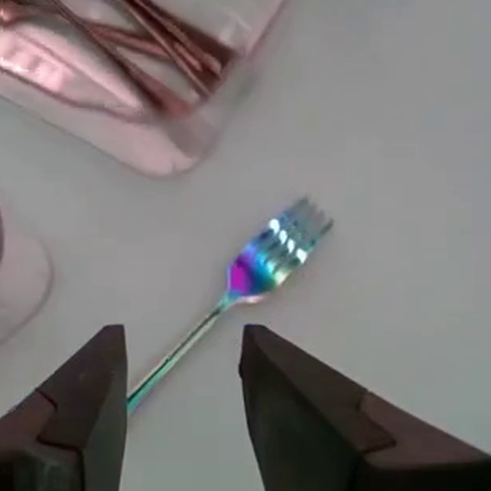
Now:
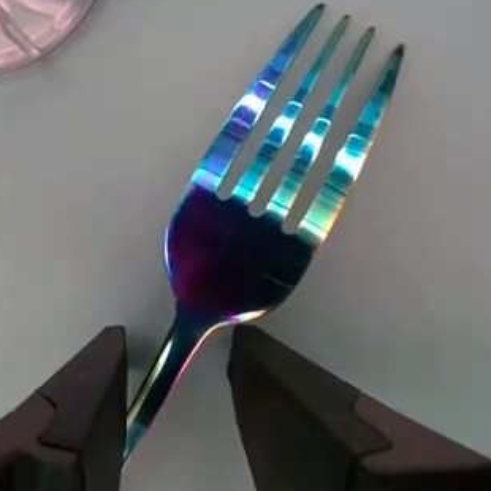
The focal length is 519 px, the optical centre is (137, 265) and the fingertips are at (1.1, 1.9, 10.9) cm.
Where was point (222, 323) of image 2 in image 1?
[239, 301]
